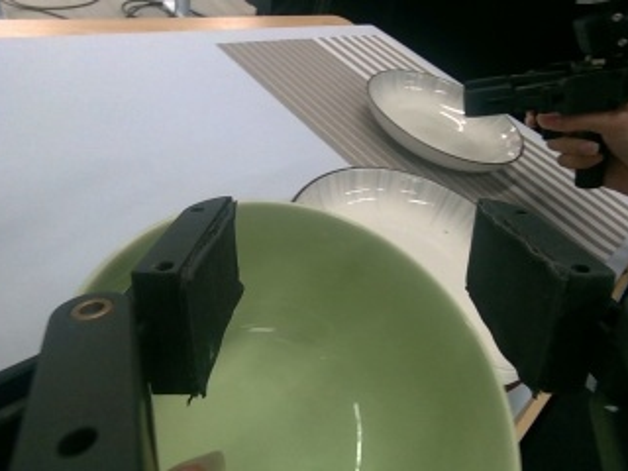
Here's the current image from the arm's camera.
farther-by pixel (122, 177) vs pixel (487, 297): 212 millimetres.
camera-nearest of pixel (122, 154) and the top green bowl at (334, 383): The top green bowl at (334, 383).
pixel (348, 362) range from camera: 178 millimetres.
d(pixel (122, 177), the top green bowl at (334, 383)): 222 millimetres.
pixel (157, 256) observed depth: 78 millimetres.
